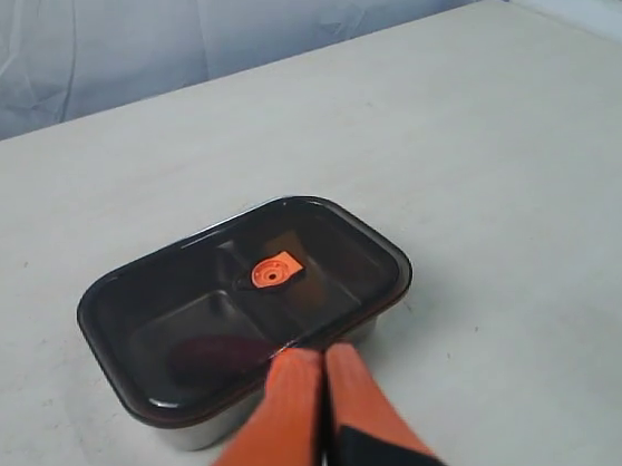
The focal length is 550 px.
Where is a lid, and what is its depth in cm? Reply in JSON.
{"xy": [183, 326], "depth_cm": 45.6}
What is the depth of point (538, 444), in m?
0.395
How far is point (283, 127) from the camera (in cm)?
69.9
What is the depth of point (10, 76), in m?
0.676
